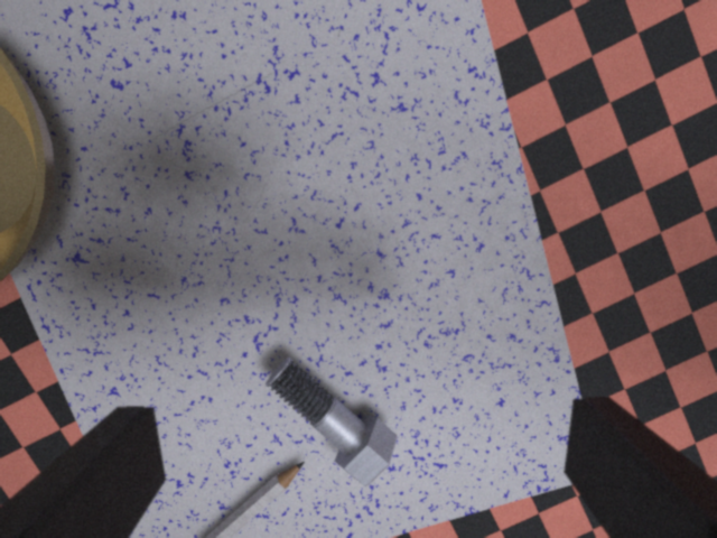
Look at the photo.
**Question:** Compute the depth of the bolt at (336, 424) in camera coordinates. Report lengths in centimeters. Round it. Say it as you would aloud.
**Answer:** Sixteen centimetres.

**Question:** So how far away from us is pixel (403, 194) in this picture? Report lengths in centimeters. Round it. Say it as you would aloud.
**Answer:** Seventeen centimetres.

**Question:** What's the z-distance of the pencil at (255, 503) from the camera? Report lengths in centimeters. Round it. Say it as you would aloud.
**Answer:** Eighteen centimetres.

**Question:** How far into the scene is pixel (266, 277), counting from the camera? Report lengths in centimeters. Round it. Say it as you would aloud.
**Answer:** Seventeen centimetres.

